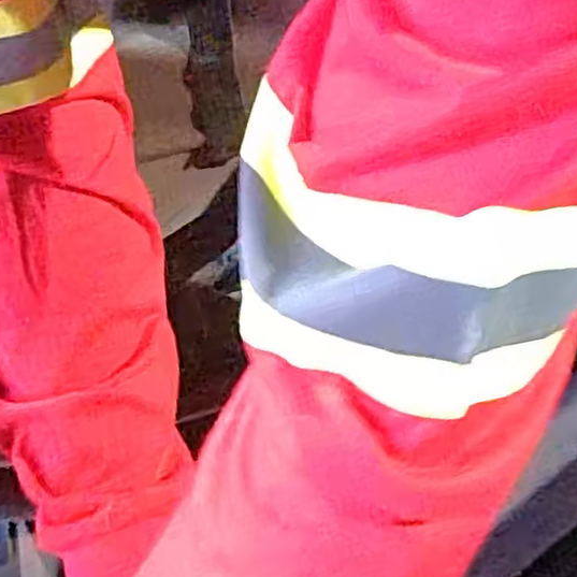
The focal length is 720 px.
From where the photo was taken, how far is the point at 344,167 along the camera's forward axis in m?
0.150

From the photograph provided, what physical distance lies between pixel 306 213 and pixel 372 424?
0.159ft

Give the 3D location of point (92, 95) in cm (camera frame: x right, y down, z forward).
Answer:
(-9.1, -9.3, 34.2)

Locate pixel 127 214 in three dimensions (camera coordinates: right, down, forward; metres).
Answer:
(-0.076, -0.038, 0.361)

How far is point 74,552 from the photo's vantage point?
37.5cm

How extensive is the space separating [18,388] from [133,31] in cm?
18.9

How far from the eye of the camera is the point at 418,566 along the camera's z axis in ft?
0.577

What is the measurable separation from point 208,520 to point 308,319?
6.4 cm

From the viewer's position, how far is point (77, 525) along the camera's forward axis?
1.203 feet

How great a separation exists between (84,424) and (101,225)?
91 millimetres

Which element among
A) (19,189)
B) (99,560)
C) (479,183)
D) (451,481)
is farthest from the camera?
(99,560)

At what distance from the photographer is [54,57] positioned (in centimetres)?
31.8

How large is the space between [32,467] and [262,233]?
24.8cm

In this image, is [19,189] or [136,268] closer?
[19,189]

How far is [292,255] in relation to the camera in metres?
0.162

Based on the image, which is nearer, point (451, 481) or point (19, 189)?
point (451, 481)

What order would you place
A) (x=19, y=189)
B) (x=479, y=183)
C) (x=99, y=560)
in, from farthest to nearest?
1. (x=99, y=560)
2. (x=19, y=189)
3. (x=479, y=183)

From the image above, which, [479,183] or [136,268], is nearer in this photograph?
[479,183]

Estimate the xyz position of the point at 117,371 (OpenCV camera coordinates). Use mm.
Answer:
(-78, 35, 368)

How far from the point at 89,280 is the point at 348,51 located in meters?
0.236

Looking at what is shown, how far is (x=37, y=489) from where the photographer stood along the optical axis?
36.9 cm

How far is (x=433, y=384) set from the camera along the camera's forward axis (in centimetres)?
15.0

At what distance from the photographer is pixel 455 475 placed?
16.6 cm
